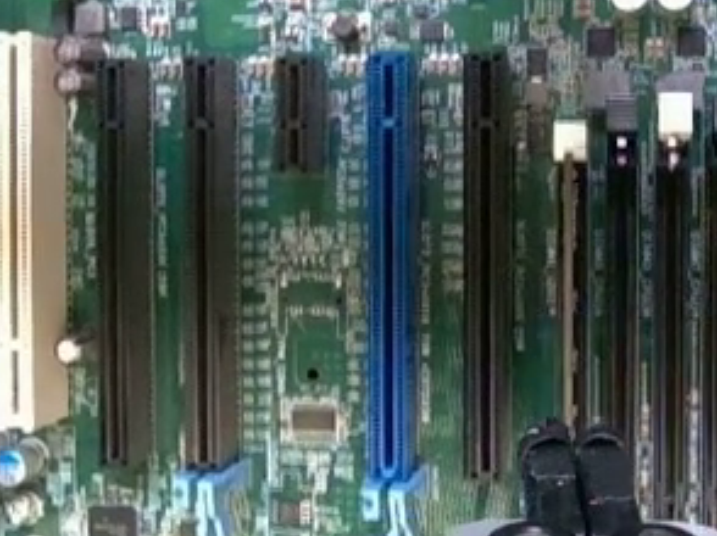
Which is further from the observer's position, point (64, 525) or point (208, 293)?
point (64, 525)

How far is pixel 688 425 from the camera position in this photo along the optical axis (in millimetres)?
197

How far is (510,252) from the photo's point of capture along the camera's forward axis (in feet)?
0.668

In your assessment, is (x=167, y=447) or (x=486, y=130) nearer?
(x=486, y=130)

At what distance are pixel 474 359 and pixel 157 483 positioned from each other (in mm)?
82

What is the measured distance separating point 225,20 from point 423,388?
0.093 meters

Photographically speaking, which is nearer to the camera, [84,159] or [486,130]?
[486,130]

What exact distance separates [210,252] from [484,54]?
73mm

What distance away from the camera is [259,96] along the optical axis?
21.7 cm

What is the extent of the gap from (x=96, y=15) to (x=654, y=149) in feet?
0.420

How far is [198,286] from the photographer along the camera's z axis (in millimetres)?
216

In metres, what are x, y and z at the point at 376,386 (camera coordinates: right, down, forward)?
(0.004, 0.025, 0.207)

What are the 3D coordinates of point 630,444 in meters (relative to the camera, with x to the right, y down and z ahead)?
(0.057, 0.037, 0.200)

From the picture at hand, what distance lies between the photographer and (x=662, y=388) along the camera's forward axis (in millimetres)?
197

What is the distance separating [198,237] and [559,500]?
109mm

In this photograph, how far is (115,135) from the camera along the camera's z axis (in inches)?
8.54

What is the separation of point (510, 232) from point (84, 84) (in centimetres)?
9.8

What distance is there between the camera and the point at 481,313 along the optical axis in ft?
0.657

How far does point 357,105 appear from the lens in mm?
212

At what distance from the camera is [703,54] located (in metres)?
0.191

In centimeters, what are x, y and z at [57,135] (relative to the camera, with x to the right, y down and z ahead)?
(-6.6, -3.0, 22.4)
